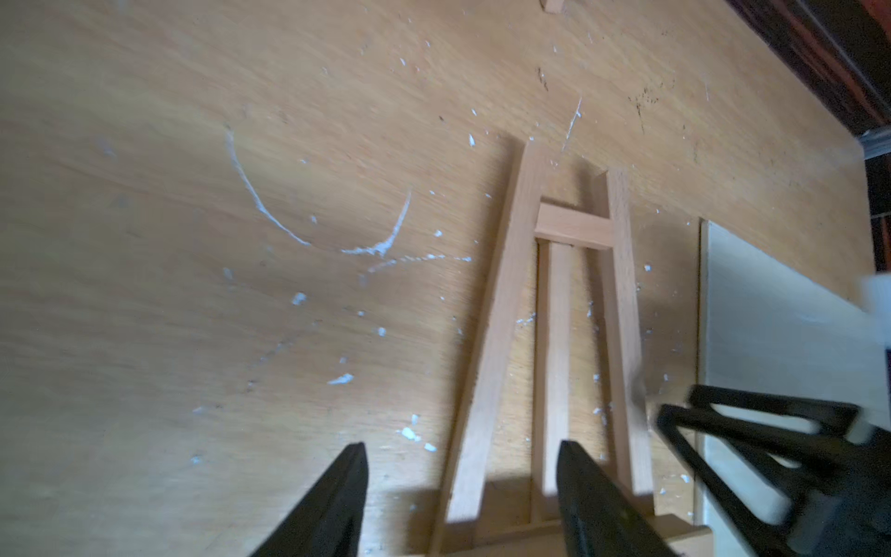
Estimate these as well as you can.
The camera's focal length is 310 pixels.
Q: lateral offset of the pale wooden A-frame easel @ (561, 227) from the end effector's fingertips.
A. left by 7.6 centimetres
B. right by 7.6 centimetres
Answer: B
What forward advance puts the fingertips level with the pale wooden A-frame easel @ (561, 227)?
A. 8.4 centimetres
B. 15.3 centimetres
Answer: B
